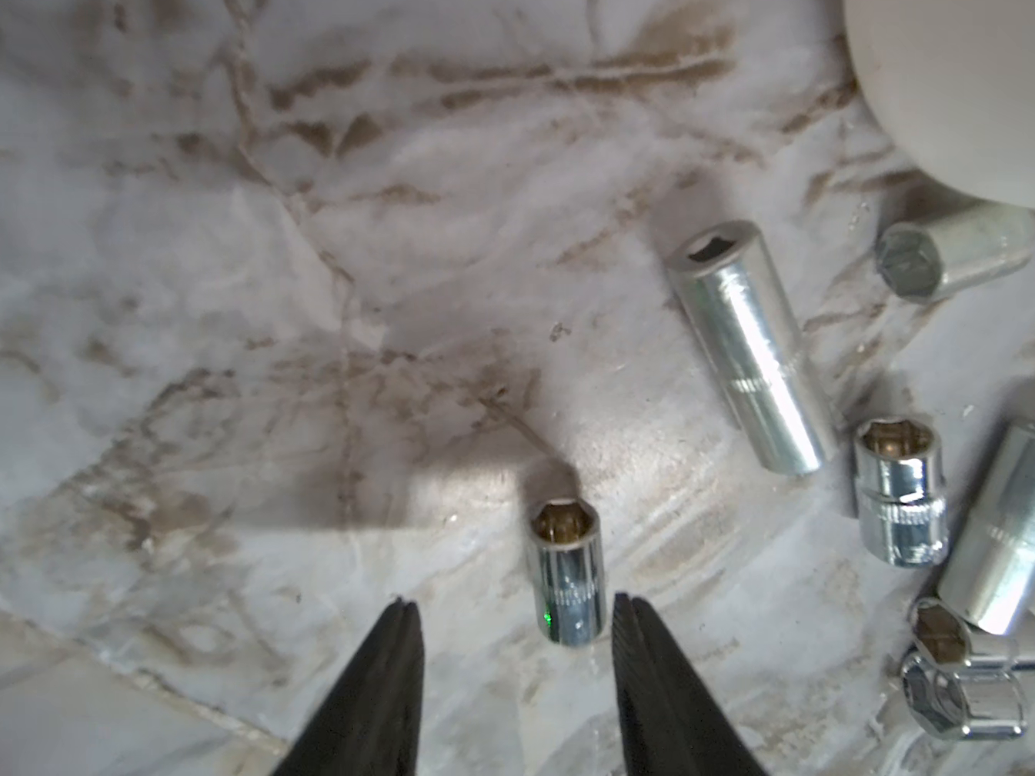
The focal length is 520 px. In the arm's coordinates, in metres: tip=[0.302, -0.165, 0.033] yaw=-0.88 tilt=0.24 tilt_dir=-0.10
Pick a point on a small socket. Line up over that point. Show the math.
Small socket: pixel (568, 584)
Where the gripper would land: (505, 543)
Error right in the image ≈ 0.011 m
Error up in the image ≈ -0.001 m
Image right, in the arm's axes = (cos(yaw), sin(yaw)) = (cos(-0.88), sin(-0.88)) = (0.637, -0.771)
Image up, in the arm's axes = (-sin(yaw), cos(yaw)) = (0.771, 0.637)
Move = error right × image right + error up × image up = 0.011 × (0.637, -0.771) + (-0.001) × (0.771, 0.637) = (0.006, -0.009) m
Target = tip + move = (0.302, -0.165) + (0.006, -0.009) = (0.308, -0.174) m
Length of the move = √(0.006² + (-0.009)²) = 0.011 m
Lined up before moving (within 0.02 m)? 0.011 < 0.02, so yes
